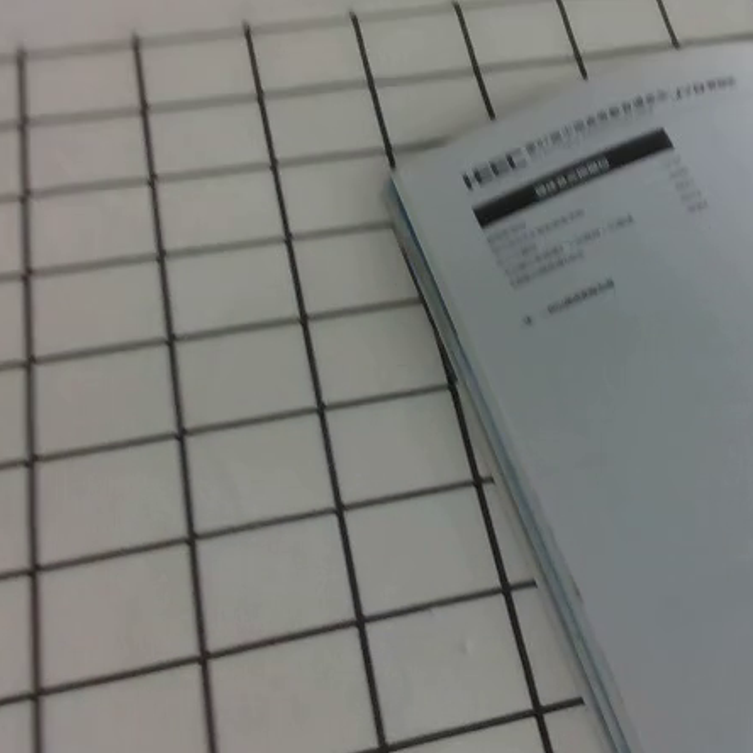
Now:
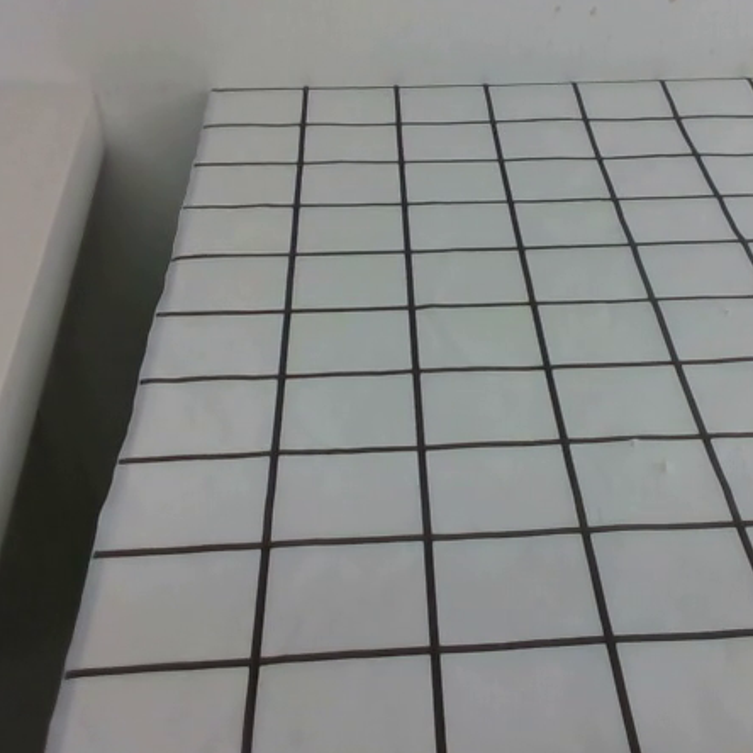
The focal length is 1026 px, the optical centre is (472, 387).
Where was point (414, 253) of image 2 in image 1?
[179, 343]
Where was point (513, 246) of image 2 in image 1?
[293, 317]
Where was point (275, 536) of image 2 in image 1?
out of view
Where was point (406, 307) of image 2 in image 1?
[175, 436]
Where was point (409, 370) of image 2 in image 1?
[182, 539]
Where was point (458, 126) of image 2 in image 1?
[218, 108]
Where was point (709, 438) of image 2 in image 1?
[510, 590]
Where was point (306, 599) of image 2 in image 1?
out of view
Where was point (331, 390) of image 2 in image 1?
[97, 586]
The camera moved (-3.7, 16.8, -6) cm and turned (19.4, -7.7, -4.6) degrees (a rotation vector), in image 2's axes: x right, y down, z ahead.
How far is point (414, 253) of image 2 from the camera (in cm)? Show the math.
Match in image 1: (179, 343)
Lens distortion: small
Without the rotation = (179, 343) rotated by (-19.4, 7.7, 4.6) degrees = (306, 677)
Disparity in y = 677 - 253 = 424 px
Pixels from centre = 677 - 387 = 290 px
Depth = (focal length * move down - pixels from centre * move ahead) / disparity = (1026 * 16.8 - 290 * (-6)) / 424 = (17236.8 - (-1740)) / 424 = 18976.8 / 424 = 44.8 cm
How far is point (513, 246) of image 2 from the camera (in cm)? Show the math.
Match in image 1: (293, 317)
Lens distortion: small
Without the rotation = (293, 317) rotated by (-19.4, 7.7, 4.6) degrees = (422, 661)
Disparity in y = 661 - 246 = 415 px
Pixels from centre = 661 - 387 = 274 px
Depth = (focal length * move down - pixels from centre * move ahead) / disparity = (1026 * 16.8 - 274 * (-6)) / 415 = (17236.8 - (-1644)) / 415 = 18880.8 / 415 = 45.5 cm
